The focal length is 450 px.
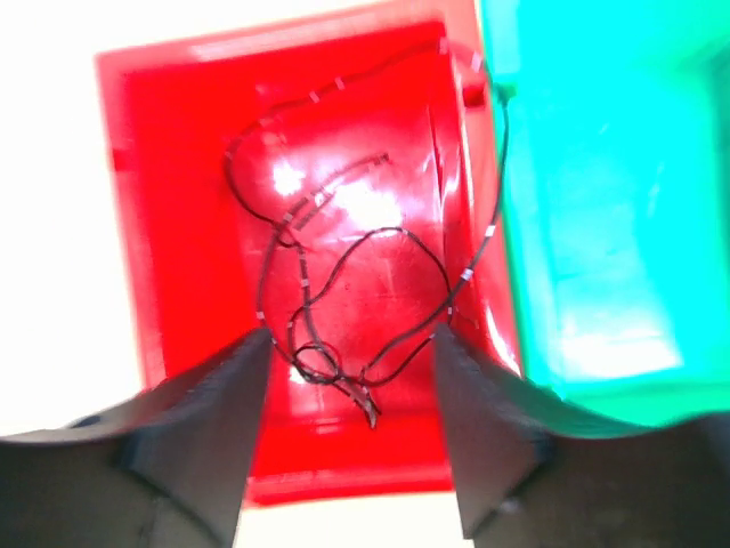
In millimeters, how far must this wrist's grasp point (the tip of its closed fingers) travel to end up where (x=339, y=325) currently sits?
67

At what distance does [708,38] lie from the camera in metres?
0.188

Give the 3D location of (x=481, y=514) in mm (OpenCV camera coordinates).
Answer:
(22, 46, 87)

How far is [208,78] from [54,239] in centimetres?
14.2

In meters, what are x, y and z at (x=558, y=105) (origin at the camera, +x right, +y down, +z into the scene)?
(0.086, -0.077, 0.200)

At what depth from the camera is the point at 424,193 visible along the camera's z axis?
0.684ft

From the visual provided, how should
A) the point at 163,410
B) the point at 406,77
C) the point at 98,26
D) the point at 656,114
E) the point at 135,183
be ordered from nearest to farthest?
the point at 163,410, the point at 135,183, the point at 406,77, the point at 656,114, the point at 98,26

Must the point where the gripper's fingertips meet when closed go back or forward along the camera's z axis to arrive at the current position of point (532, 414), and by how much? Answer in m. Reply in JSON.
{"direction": "back", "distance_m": 0.075}

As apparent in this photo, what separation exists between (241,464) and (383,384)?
0.113 meters

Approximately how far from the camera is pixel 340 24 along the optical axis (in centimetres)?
13.4

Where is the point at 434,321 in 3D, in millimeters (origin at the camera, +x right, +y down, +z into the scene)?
(31, 21, 212)

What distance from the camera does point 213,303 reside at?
18.3 centimetres

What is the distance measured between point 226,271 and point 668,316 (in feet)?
0.658

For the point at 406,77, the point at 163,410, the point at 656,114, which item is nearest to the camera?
the point at 163,410

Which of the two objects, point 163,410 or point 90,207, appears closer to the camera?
point 163,410

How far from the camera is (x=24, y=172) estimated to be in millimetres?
228

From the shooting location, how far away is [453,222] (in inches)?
8.09

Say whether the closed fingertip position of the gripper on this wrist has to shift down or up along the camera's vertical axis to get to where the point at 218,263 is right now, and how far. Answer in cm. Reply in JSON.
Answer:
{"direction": "up", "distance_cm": 2.5}

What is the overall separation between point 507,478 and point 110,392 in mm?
225

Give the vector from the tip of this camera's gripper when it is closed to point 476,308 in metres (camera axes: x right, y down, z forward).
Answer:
(0.038, -0.010, -0.012)

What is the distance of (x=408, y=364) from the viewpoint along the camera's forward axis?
0.215 meters

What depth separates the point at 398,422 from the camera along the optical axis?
21.2cm

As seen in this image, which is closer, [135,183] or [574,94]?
[135,183]

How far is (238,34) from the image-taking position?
137mm

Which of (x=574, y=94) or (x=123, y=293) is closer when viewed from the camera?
(x=574, y=94)

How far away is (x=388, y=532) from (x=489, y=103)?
203 mm

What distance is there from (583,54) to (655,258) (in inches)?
3.77
